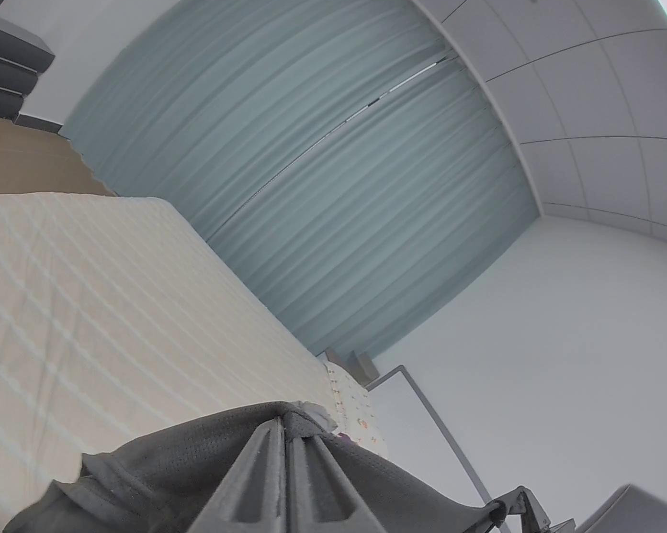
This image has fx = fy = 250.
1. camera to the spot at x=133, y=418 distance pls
Around 0.31 meters
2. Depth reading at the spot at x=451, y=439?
Around 1.16 meters
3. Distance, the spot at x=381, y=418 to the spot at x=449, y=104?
Around 2.43 meters
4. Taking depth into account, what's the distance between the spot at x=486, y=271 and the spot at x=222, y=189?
Around 2.31 meters
